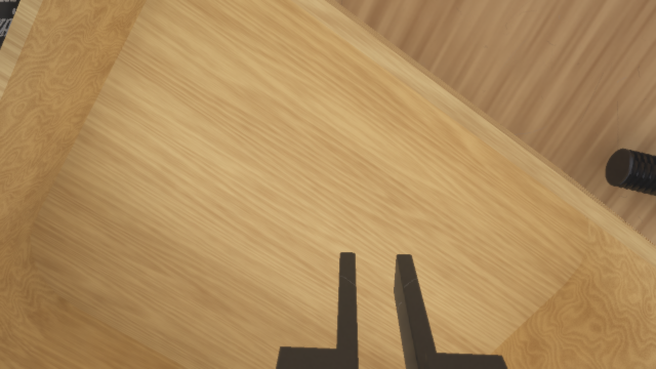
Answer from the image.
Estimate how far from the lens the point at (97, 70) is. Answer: 22.7 centimetres
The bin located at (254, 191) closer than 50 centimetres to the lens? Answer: Yes
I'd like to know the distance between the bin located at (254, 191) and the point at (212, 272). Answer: 6.0 centimetres
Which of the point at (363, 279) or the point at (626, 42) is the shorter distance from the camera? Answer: The point at (626, 42)
